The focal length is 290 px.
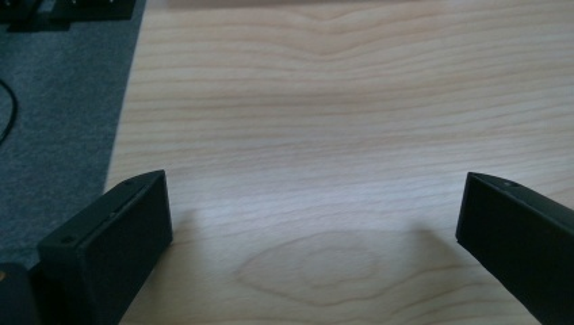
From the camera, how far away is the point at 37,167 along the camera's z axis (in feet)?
2.74

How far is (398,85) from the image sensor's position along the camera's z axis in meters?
0.13

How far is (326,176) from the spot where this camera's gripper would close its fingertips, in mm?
6

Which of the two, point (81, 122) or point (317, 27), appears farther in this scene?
point (81, 122)

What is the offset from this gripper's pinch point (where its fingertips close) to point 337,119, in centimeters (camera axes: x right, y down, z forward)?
(1.1, -2.5, 0.9)

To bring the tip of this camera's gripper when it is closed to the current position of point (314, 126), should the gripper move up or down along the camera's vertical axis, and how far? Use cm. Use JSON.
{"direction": "up", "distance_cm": 2.2}

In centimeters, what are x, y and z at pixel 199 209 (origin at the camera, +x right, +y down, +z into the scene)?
(-3.1, 1.6, 10.4)

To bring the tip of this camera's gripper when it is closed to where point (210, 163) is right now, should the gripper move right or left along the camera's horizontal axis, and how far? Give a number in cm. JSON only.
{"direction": "left", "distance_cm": 3.9}

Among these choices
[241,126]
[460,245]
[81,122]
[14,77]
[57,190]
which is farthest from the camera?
[14,77]

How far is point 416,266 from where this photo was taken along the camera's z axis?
9.6cm

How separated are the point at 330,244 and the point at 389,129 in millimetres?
54

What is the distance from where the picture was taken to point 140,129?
11.9cm

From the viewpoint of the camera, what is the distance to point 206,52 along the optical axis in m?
0.14

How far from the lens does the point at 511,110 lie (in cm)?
12.6

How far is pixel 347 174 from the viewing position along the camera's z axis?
111 mm

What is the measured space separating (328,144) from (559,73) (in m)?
0.12

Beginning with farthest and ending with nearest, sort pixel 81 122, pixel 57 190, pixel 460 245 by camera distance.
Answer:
pixel 81 122 → pixel 57 190 → pixel 460 245

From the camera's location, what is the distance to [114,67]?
100.7 cm

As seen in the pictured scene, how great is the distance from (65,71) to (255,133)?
1190 mm

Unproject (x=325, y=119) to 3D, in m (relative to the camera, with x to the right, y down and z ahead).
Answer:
(0.016, -0.018, 0.122)

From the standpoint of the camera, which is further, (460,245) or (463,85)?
(463,85)

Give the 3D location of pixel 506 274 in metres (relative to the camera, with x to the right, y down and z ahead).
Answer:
(0.053, 0.027, 0.070)

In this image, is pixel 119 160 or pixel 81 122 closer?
pixel 119 160

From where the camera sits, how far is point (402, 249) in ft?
0.32

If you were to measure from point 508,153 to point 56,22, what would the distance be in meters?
1.48

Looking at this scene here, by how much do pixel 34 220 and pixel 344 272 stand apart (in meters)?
0.96

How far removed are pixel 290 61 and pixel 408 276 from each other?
0.332ft
